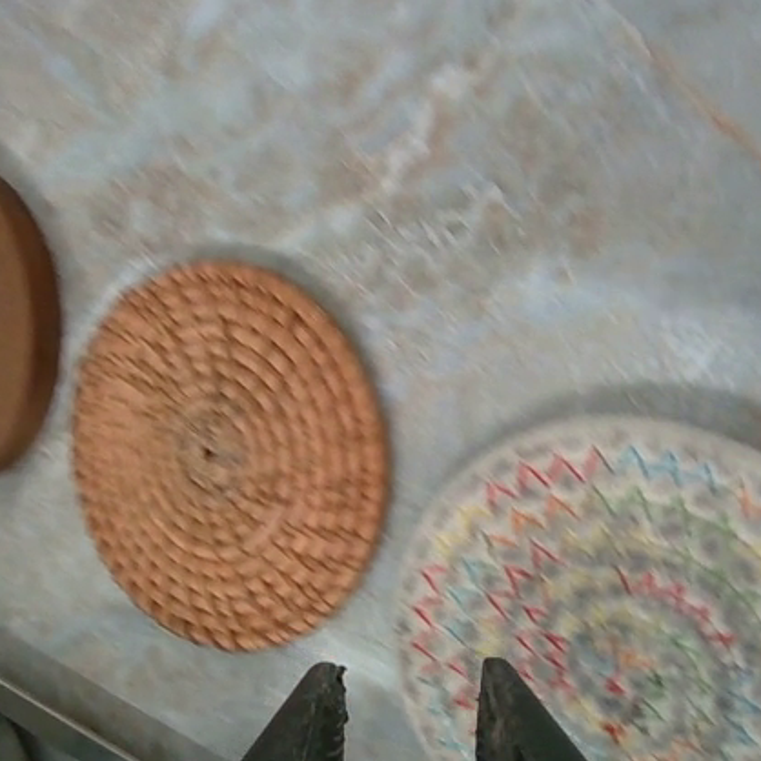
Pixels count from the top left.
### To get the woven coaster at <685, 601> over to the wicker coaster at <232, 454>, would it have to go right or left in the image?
left

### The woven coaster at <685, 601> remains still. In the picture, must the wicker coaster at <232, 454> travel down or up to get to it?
down

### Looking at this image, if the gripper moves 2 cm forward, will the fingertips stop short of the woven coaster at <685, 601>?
yes

